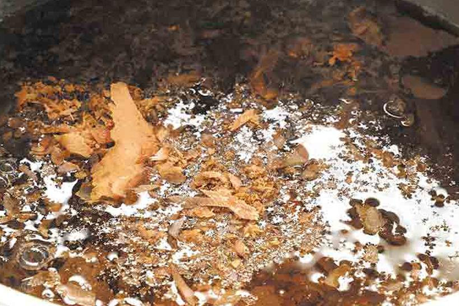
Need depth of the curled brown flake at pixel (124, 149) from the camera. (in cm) 44.5 cm.
